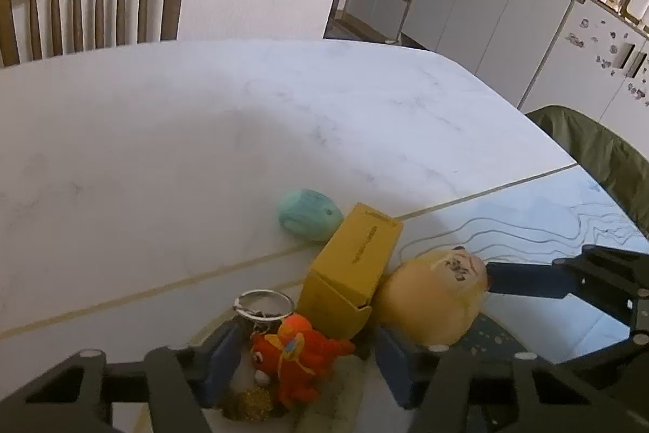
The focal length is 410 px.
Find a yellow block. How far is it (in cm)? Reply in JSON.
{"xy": [342, 281], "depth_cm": 17.8}
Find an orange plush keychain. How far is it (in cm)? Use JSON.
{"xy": [297, 354], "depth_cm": 15.5}
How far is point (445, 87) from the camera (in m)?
0.453
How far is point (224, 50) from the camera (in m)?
0.381
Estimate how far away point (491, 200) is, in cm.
31.5
